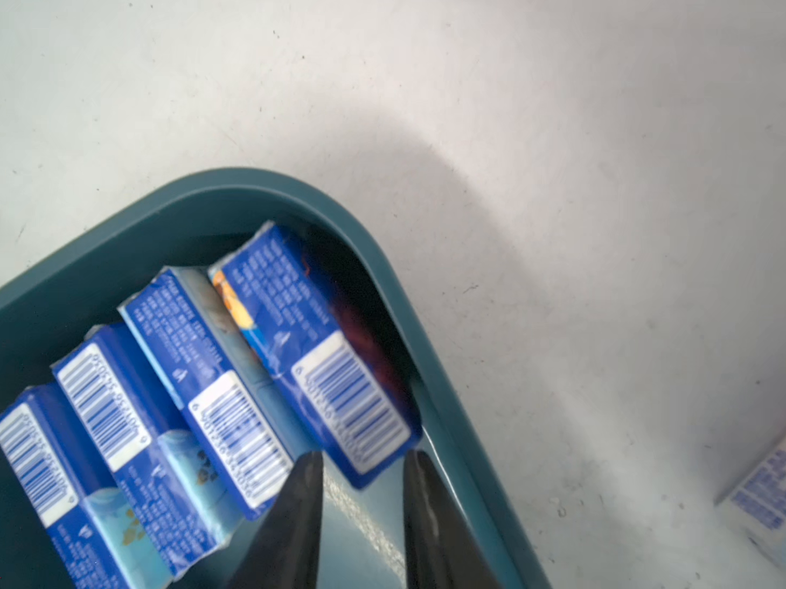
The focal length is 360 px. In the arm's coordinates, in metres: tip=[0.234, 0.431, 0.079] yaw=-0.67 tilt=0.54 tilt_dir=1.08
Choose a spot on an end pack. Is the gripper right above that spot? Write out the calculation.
End pack: pixel (334, 369)
Spot straight below the gripper: (369, 461)
Offset right in the image ≈ -0.010 m
Offset up in the image ≈ 0.024 m
Image right, in the arm's axes = (cos(yaw), sin(yaw)) = (cos(-0.67), sin(-0.67)) = (0.784, -0.621)
Image up, in the arm's axes = (-sin(yaw), cos(yaw)) = (0.621, 0.784)
Move = offset right × image right + offset up × image up = -0.010 × (0.784, -0.621) + 0.024 × (0.621, 0.784) = (0.007, 0.025) m
New position = tip + move = (0.234, 0.431) + (0.007, 0.025) = (0.241, 0.456) m
Distance to move = √(0.007² + 0.025²) = 0.026 m
Lined up (within 0.02 m)? 0.026 ≥ 0.02, so no
